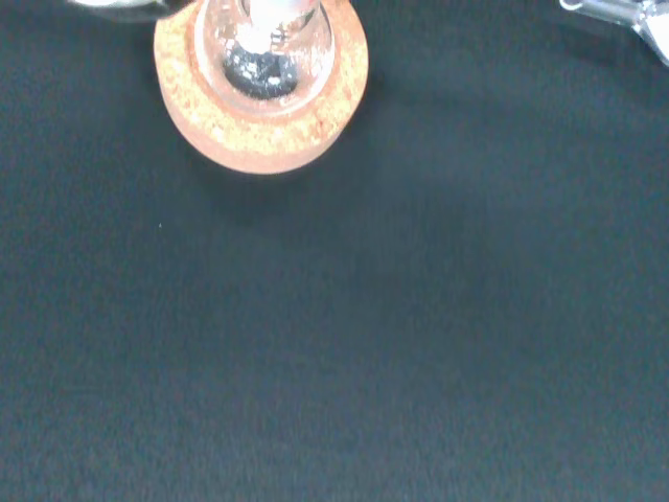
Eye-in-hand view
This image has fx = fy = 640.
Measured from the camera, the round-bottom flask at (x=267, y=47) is 223 mm away.
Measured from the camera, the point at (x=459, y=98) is 284 mm away.
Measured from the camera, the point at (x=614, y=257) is 290 mm away.
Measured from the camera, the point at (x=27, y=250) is 239 mm away.
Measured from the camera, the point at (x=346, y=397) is 256 mm away.
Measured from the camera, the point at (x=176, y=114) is 240 mm away.
